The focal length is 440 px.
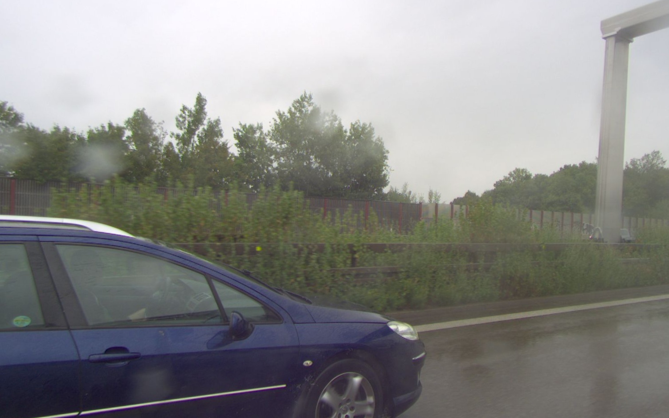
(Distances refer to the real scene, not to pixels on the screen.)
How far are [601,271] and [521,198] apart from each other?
323cm

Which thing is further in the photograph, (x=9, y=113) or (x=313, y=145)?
(x=313, y=145)

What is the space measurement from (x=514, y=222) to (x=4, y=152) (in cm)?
2465

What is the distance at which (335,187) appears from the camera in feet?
119

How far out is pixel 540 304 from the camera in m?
10.2

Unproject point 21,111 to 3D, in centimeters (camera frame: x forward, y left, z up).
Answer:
(2557, 1890, 563)

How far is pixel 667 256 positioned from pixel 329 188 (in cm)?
2439

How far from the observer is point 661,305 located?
13529 millimetres

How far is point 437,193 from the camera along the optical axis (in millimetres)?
44173

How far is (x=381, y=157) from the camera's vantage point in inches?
1521

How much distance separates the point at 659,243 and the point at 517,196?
7.51 meters

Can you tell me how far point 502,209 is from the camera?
10.4 metres

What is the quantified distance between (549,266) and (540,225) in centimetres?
318

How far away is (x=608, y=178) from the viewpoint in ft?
49.6

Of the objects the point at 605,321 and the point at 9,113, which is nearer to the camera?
the point at 605,321

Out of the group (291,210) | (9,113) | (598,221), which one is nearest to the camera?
(291,210)

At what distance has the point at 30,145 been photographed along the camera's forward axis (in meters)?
21.8

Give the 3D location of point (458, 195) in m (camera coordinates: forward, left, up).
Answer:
(10.04, -2.77, 0.29)

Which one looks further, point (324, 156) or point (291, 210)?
point (324, 156)

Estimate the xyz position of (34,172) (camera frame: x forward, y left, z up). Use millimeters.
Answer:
(23024, 16324, 1895)

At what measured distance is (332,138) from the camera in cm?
3371

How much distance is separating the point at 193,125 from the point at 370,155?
1424 centimetres

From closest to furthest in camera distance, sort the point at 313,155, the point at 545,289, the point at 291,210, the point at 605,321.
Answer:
the point at 291,210, the point at 545,289, the point at 605,321, the point at 313,155
